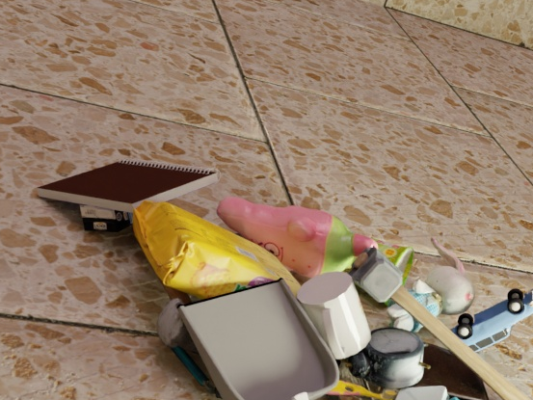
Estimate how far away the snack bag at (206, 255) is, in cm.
116.5
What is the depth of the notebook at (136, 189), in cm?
128.8
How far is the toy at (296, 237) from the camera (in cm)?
127.6
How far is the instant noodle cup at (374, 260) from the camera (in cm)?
137.7
